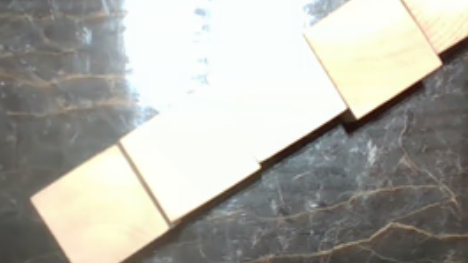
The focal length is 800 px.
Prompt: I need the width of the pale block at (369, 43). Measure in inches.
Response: approx. 1.8in

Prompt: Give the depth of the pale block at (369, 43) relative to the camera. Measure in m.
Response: approx. 0.373m

